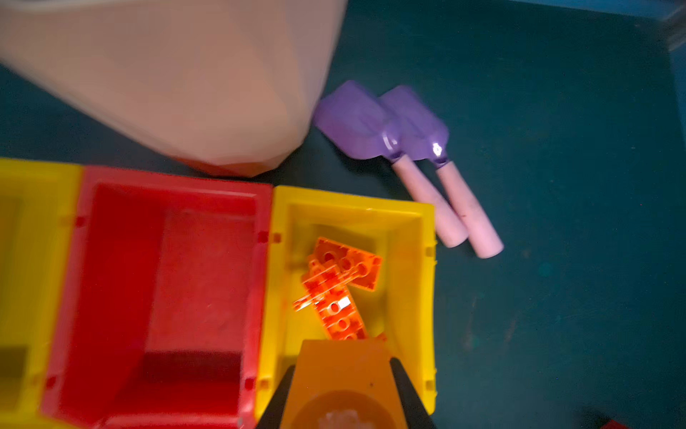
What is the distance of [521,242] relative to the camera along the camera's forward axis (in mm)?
276

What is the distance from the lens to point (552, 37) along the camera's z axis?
0.315 metres

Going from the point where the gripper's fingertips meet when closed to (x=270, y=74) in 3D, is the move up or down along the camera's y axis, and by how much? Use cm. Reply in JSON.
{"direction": "up", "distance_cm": 11.4}

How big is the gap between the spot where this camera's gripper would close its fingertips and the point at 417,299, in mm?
101

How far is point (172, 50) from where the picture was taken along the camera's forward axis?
7.9 cm

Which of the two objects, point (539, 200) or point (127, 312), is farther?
point (539, 200)

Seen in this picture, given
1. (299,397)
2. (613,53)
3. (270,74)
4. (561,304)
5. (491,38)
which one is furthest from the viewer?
(613,53)

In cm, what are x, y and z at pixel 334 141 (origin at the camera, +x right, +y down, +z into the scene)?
(-0.5, -8.7, 25.2)

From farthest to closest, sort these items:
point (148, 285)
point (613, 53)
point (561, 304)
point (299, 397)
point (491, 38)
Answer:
point (613, 53), point (491, 38), point (561, 304), point (148, 285), point (299, 397)

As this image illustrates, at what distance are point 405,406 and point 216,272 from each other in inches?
8.26

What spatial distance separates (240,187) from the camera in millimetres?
166

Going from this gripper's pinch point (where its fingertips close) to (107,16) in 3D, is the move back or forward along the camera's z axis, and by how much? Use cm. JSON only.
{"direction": "back", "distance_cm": 2.8}

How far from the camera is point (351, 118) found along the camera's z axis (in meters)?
0.244

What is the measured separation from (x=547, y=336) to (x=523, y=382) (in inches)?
2.18

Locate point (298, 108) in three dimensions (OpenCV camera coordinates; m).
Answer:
(-0.026, -0.072, 0.151)

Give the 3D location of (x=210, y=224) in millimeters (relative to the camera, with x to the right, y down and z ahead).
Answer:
(-124, -6, 232)

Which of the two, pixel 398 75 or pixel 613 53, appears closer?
pixel 398 75

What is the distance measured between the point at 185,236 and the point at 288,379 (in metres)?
0.199

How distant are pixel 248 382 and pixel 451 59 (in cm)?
37.1

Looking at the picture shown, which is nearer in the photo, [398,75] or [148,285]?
[148,285]

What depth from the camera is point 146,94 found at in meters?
0.094

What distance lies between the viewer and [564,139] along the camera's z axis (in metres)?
0.300

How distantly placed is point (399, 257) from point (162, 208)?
21.9 centimetres

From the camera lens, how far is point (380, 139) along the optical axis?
9.37 inches

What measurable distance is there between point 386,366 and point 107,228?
197mm

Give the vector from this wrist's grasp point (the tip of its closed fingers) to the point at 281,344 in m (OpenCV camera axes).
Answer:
(-0.040, 0.024, 0.077)

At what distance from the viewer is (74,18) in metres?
0.064
